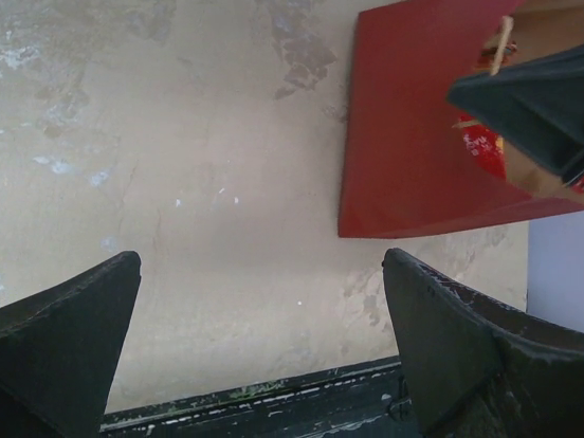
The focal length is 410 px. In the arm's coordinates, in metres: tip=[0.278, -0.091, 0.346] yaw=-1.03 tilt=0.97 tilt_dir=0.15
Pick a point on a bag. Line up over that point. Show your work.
Bag: pixel (416, 121)
Spot straight below the gripper: (120, 220)
Gap right in the picture ≈ 0.300 m
Gap up in the picture ≈ 0.113 m
Picture right, in the arm's axes = (cos(yaw), sin(yaw)) = (cos(-1.03), sin(-1.03)) = (0.515, -0.857)
Picture up, in the arm's axes = (-sin(yaw), cos(yaw)) = (0.857, 0.515)
Move = gap right × picture right + gap up × picture up = 0.300 × (0.515, -0.857) + 0.113 × (0.857, 0.515) = (0.251, -0.199) m
Goal = tip + move = (0.278, -0.091) + (0.251, -0.199) = (0.529, -0.290) m
Distance to move = √(0.251² + (-0.199)²) = 0.320 m
Lined up before moving (within 0.02 m)? 0.320 ≥ 0.02, so no
